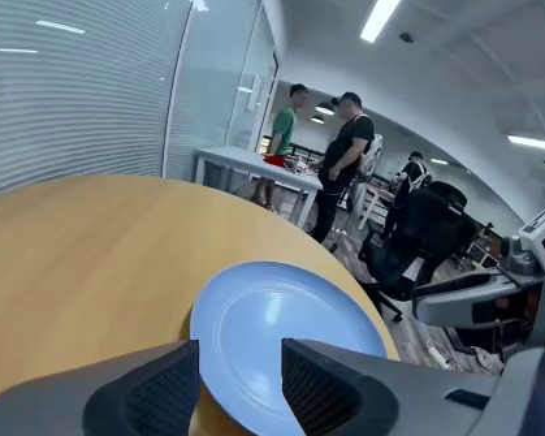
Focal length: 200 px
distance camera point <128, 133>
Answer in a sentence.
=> I'd estimate 80.0 centimetres.
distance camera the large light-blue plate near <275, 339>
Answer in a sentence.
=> I'd estimate 23.0 centimetres.
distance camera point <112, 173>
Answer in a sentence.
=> I'd estimate 77.4 centimetres.
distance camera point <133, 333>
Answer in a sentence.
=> I'd estimate 16.7 centimetres.
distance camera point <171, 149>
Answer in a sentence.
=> I'd estimate 121.3 centimetres.
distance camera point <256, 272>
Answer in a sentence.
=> I'd estimate 31.2 centimetres.
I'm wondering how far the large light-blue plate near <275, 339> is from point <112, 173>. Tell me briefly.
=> Looks like 102.2 centimetres.
